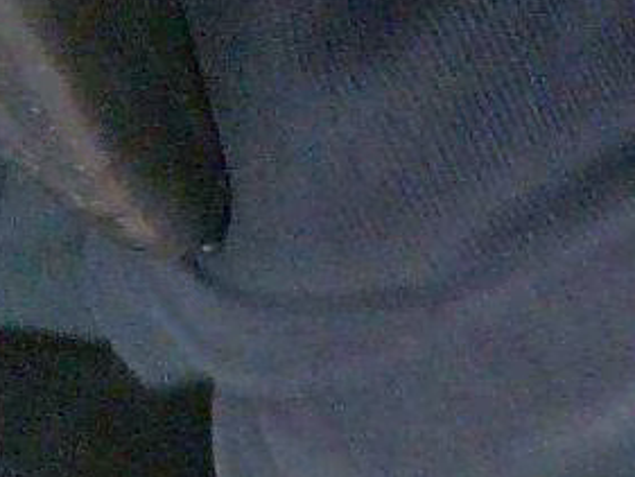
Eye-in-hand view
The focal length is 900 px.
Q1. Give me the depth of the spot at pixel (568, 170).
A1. The camera is 92 mm from the spot at pixel (568, 170).

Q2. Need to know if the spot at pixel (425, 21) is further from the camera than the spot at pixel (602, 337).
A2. No

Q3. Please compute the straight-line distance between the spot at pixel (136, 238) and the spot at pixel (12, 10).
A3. Just about 30 mm.

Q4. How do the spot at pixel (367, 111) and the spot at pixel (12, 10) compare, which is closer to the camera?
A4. Looks like the spot at pixel (12, 10).

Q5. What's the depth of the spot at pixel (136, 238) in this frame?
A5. Close to 91 mm.

